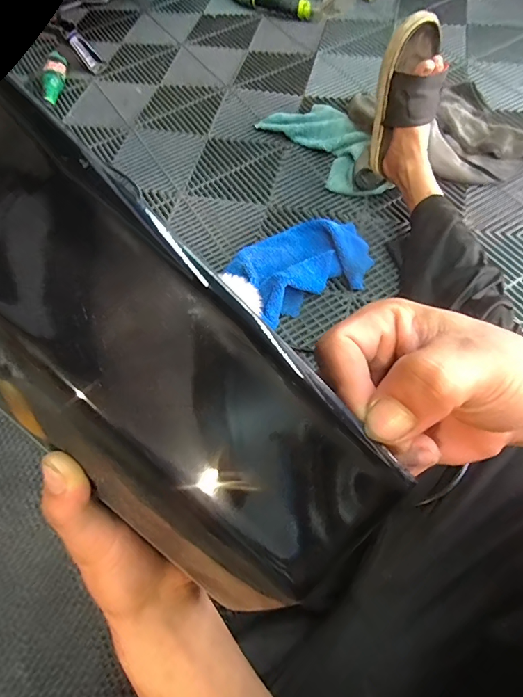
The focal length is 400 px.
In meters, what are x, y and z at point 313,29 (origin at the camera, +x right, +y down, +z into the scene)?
(0.146, -0.896, 1.112)

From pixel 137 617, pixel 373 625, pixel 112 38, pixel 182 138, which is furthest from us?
pixel 112 38

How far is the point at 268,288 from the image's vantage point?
70.3 cm

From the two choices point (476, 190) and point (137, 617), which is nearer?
point (137, 617)

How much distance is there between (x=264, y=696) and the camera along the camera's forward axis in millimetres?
265

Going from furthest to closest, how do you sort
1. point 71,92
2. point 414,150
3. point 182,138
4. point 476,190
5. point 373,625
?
point 71,92 > point 182,138 > point 476,190 > point 414,150 > point 373,625

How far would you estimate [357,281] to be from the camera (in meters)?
0.717

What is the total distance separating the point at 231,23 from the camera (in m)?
1.176

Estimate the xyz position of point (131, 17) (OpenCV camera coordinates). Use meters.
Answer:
(-0.404, -1.025, 1.227)

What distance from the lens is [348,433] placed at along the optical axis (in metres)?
0.156

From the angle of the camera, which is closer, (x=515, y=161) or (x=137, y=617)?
(x=137, y=617)

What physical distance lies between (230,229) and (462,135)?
527 millimetres

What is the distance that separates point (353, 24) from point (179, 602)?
1430 millimetres

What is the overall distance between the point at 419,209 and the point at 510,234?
0.680 feet

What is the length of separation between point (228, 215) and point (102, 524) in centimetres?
73.1

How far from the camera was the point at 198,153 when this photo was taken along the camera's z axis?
36.07 inches

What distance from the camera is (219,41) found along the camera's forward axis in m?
1.127

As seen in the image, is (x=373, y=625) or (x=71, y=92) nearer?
(x=373, y=625)

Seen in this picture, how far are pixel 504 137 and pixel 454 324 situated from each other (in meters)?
0.866

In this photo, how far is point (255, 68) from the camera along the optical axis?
1.052 m

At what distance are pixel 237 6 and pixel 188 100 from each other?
0.470 m

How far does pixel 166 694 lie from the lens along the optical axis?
0.227 meters

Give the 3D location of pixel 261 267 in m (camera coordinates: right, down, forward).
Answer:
(-0.001, -0.148, 0.722)
